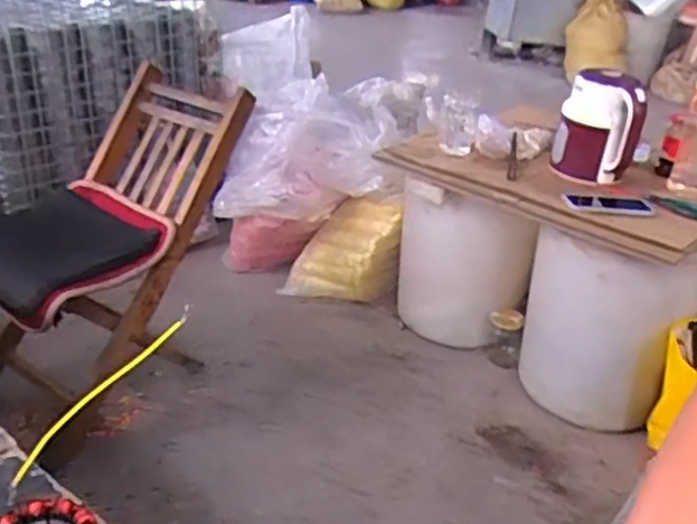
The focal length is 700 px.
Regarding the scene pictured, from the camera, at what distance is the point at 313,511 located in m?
1.27

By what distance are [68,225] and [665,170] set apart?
3.960ft

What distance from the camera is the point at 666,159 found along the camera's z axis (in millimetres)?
1473

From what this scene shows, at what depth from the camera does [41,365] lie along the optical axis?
4.923 feet

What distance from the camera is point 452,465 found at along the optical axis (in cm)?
140.2

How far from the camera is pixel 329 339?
1698 mm

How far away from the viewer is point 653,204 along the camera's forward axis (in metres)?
1.34

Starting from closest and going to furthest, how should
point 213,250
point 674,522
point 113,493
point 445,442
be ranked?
point 674,522
point 113,493
point 445,442
point 213,250

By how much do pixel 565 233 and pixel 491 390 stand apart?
43.7 centimetres

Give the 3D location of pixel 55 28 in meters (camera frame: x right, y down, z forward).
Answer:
(-0.753, -0.599, 1.780)

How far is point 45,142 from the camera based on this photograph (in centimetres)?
175.9

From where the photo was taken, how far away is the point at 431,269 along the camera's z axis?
1630 millimetres

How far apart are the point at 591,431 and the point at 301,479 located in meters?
0.64

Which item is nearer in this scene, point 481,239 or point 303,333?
point 481,239

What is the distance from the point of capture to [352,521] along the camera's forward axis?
1262 millimetres

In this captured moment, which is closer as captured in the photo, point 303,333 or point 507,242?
point 507,242

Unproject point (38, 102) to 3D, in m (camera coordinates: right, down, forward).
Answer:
(-0.762, -0.392, 1.707)

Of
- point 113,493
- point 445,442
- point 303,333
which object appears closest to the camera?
point 113,493

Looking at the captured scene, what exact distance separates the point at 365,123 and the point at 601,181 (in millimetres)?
696

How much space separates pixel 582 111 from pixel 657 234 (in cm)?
32.8

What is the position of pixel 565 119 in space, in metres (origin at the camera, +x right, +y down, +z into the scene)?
(0.448, -0.295, 1.434)

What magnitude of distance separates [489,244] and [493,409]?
14.26 inches

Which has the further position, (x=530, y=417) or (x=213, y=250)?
(x=213, y=250)
